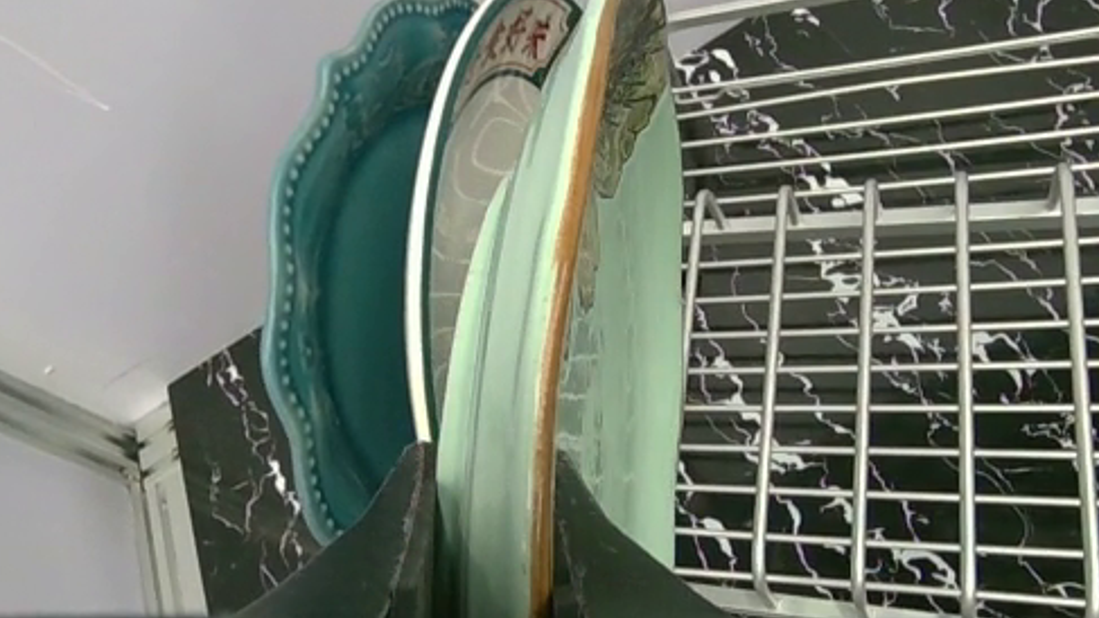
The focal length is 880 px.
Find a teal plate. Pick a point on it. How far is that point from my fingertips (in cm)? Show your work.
Where the fingertips would meet: at (497, 470), depth ≈ 14.9 cm
Teal plate: at (332, 357), depth ≈ 23.8 cm
Ahead = object depth - fingertip depth = 23.8 - 14.9 = 8.9 cm
Right of the fingertips ≈ -4.6 cm
Down from the fingertips ≈ -1.9 cm
Straight-line distance = √(ahead² + right² + down²) = √(8.9² + (-4.6)² + (-1.9)²) = 10.2 cm
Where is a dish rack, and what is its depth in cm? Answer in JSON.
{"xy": [903, 330], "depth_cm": 51.6}
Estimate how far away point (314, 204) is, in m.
0.225
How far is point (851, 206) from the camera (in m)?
0.565
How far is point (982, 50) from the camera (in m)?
0.567
